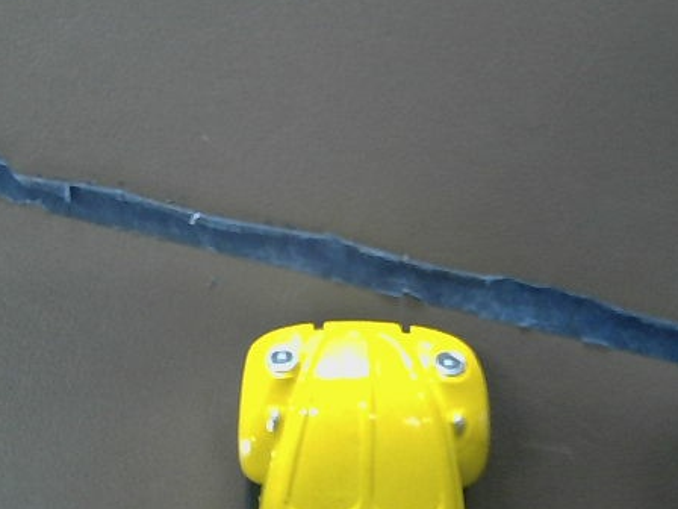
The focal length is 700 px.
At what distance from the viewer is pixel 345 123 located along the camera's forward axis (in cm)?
14.2

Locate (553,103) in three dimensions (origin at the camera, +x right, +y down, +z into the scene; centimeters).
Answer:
(4.3, -3.1, 14.3)

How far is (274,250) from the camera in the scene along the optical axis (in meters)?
0.15

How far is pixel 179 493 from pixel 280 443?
3.9 cm

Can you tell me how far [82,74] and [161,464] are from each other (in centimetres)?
8.5

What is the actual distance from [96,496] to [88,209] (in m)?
0.06

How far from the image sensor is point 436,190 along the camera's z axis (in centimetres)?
14.5

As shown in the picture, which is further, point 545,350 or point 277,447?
point 545,350

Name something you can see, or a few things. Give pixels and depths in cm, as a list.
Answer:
- slanting tape strip (354,259): 14.7 cm

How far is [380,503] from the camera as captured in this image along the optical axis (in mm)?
127

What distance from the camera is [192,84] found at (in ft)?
0.46

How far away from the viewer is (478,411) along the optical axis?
0.13 meters

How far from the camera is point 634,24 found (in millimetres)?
141

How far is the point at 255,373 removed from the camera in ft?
0.45

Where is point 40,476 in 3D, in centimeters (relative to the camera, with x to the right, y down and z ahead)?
(-6.6, 4.9, 15.4)

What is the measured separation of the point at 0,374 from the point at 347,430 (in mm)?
77
